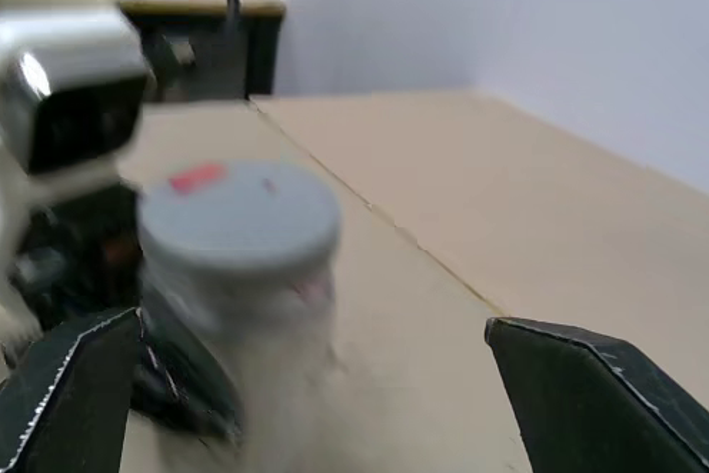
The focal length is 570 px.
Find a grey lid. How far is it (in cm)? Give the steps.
Pixel: (253, 222)
Edges: (139, 222), (339, 222)
Span in the image = 339 - 139 = 200 px
Real span ≈ 5.4 cm
Depth = focal length × real span / span in the image = 570 × 5.4 / 200 = 15.4 cm
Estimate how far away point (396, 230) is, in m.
0.467
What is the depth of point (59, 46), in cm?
16.1
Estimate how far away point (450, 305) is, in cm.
38.5
